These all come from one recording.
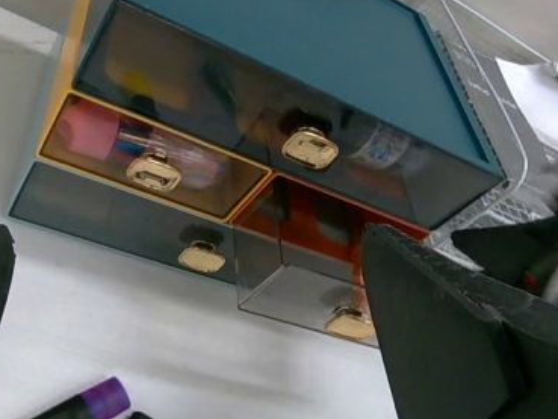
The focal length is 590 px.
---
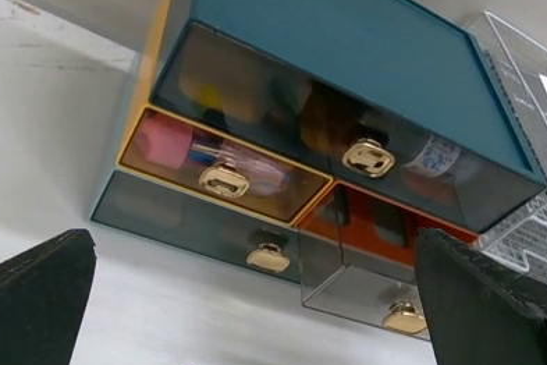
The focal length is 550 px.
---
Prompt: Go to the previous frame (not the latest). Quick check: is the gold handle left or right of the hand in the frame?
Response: left

